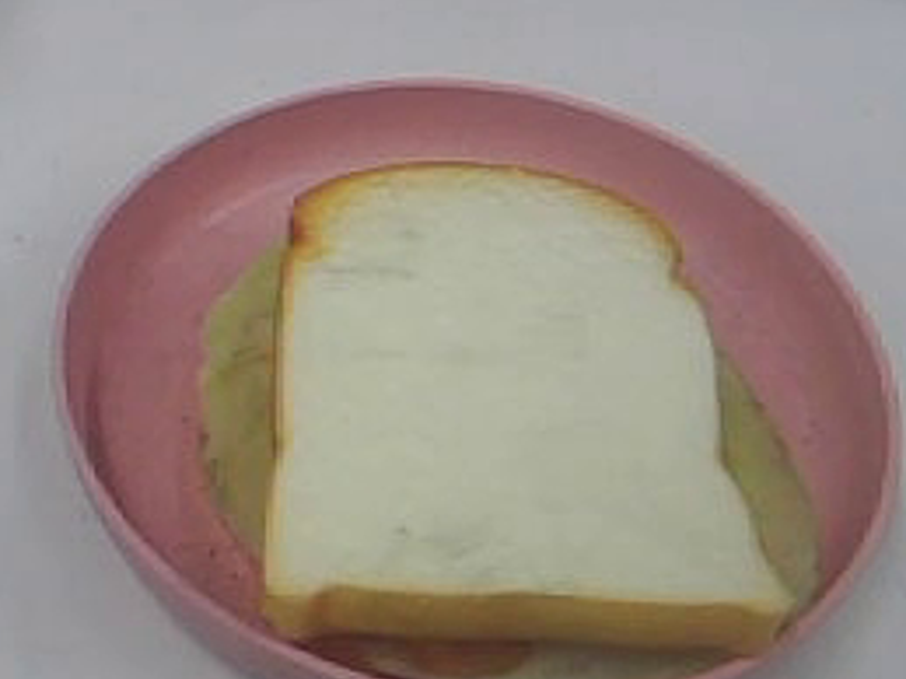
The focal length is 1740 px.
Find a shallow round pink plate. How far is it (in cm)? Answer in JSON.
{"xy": [187, 229], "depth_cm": 48.5}
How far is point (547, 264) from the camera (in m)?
0.430
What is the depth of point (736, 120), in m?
0.549
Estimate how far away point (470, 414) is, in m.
0.397
